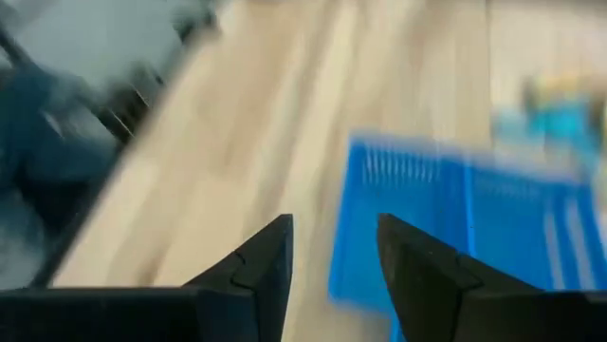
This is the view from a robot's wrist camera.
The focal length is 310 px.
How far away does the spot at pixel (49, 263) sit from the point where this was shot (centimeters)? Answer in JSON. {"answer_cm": 30.1}
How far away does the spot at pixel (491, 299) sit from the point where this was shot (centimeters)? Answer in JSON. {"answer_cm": 5.0}
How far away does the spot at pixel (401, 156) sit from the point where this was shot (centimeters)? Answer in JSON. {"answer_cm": 30.7}
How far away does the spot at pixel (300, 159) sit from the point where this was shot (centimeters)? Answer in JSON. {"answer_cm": 35.2}
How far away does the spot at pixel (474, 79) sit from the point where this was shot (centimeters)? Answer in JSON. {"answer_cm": 41.3}
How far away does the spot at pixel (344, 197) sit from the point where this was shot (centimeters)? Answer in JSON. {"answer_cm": 27.0}
